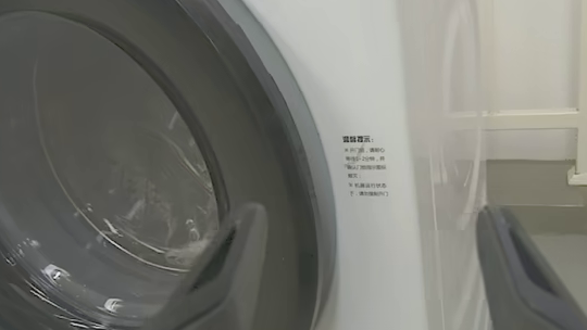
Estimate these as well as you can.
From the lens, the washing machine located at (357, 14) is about 33.2 centimetres away.
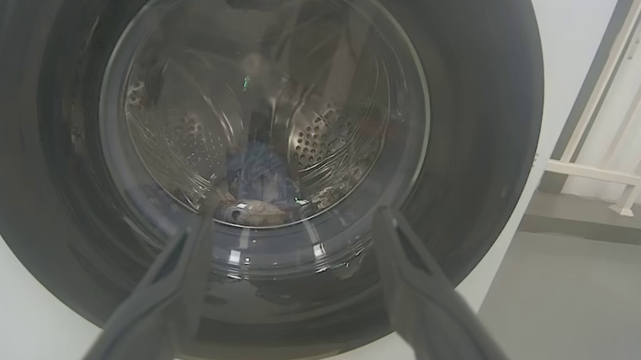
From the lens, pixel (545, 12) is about 36.7 centimetres away.
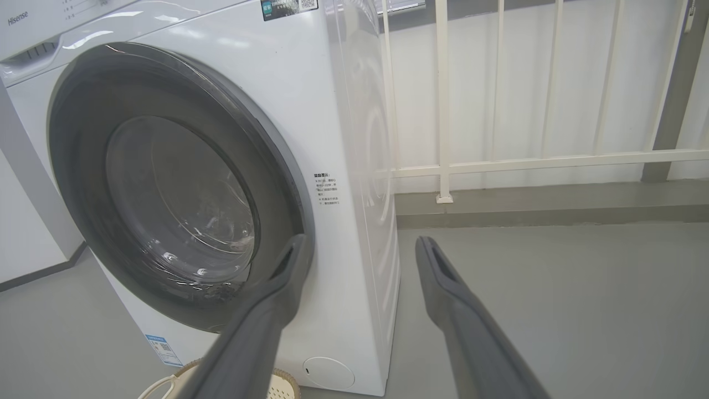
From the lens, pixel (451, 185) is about 133.2 centimetres away.
